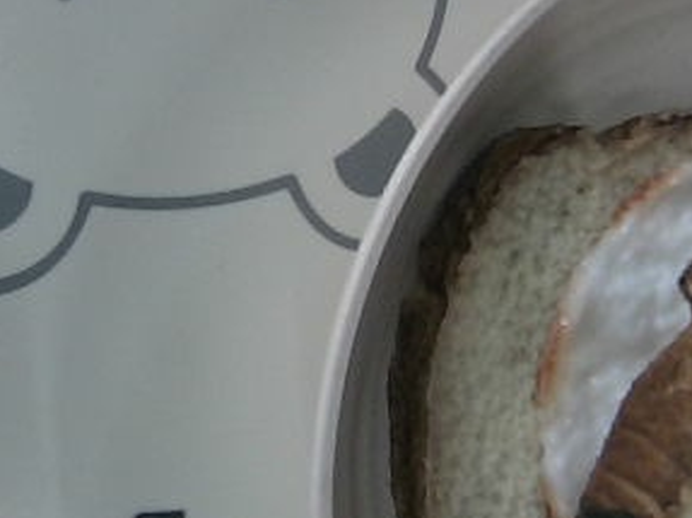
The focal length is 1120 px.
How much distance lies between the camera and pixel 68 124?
0.628 feet

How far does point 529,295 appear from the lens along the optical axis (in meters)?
0.202

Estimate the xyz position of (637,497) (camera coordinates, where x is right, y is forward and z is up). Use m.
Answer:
(0.047, 0.186, -0.038)

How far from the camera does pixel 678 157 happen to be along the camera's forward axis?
0.644 ft

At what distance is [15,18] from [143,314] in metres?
0.057

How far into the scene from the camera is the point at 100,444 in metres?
0.200

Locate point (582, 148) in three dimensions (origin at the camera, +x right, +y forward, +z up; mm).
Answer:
(43, 204, 20)

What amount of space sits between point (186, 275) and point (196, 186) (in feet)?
0.053

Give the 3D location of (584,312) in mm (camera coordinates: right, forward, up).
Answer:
(41, 194, -9)

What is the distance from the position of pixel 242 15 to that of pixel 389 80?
31mm

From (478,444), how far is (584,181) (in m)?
0.051

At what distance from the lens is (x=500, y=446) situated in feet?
0.676

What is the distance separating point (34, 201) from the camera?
191 millimetres

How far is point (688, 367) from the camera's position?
18.7 centimetres

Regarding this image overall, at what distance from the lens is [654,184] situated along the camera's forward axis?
0.631ft

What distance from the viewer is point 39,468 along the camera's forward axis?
0.645ft
